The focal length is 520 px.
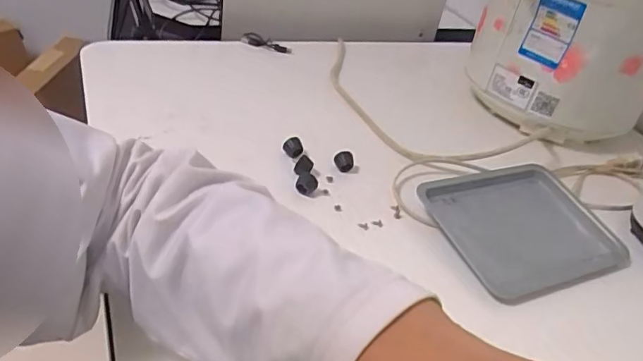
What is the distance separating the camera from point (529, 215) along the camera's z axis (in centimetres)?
48.6

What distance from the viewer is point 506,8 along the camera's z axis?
23.40 inches

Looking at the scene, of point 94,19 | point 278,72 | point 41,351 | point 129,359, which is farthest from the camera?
point 94,19

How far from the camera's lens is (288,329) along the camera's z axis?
20.3 cm

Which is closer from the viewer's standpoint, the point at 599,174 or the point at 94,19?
the point at 599,174

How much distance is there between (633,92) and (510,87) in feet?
0.447

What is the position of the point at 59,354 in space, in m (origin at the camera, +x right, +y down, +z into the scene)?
(-0.252, 0.167, 0.496)

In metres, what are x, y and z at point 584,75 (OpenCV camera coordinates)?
(0.291, -0.116, 0.570)

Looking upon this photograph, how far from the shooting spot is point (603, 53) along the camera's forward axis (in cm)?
55.5

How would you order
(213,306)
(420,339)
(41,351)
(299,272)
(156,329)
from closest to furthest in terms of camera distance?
(420,339) < (299,272) < (213,306) < (156,329) < (41,351)

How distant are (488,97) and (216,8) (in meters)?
0.429

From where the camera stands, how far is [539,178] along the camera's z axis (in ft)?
1.745

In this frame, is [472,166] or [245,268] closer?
[245,268]

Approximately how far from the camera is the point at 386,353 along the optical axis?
0.179 m

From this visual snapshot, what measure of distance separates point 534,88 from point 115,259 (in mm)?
504

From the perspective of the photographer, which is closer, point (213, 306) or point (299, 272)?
point (299, 272)

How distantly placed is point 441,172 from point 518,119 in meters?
0.163

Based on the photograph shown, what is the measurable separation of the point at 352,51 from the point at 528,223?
436 millimetres

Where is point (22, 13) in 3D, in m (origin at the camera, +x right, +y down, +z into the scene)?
(-0.887, -0.494, 1.530)

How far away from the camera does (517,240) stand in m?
0.465

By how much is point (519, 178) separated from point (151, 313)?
0.392 meters

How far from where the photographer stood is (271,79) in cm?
67.3

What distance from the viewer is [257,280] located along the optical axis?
0.217 m
